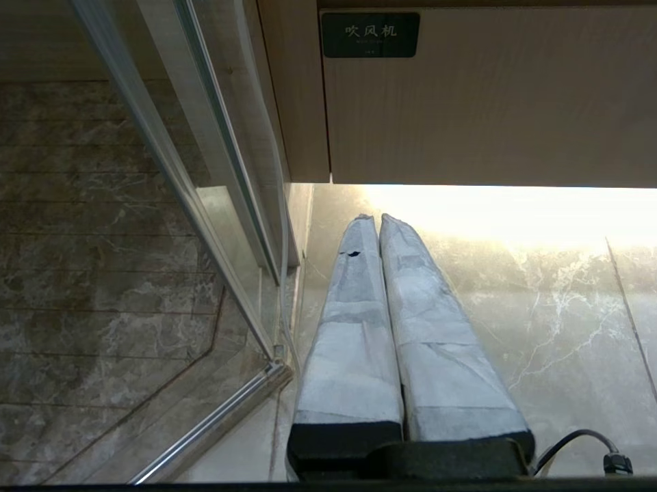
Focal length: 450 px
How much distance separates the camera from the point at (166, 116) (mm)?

298 mm

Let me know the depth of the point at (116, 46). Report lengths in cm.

24.3 cm

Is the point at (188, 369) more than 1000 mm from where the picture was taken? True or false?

false

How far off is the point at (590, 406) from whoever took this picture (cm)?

60.6 cm

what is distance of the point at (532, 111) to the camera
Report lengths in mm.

504 mm

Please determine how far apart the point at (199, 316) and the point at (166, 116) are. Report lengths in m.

0.458 m

